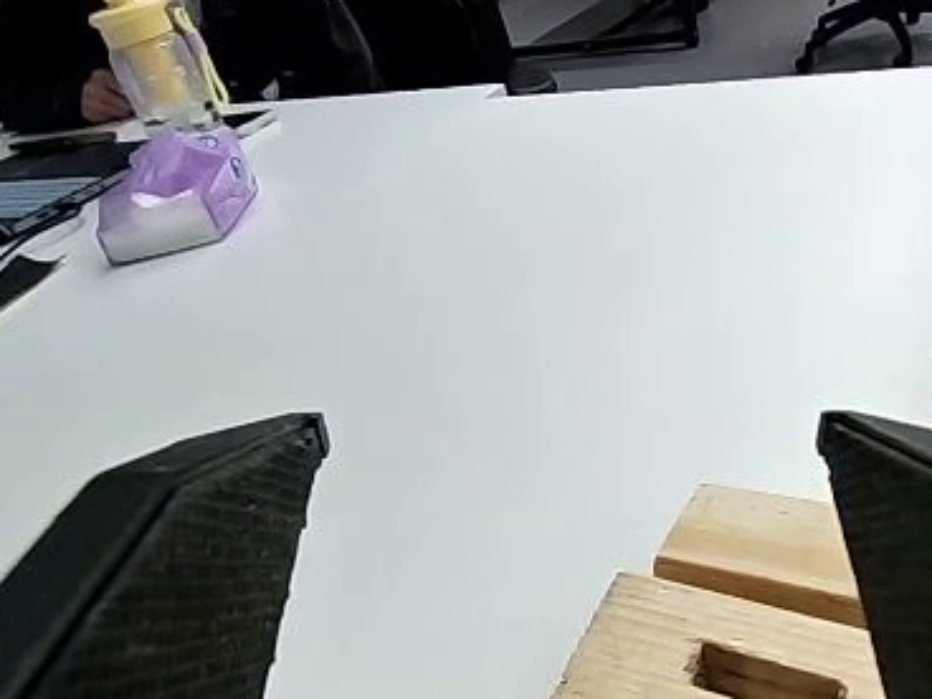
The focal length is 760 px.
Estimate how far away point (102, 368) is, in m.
0.468
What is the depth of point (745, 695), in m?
0.205
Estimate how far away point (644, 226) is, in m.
0.472
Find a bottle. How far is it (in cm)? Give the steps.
Position in the image: (165, 77)
Edges: (111, 66), (193, 27)
Size in pixels = sqrt((193 - 111)^2 + (66 - 27)^2) = 91 px
True size ≈ 8.6 cm
Distance = focal length * true size / size in pixels = 760 * 8.6 / 91 = 71.8 cm
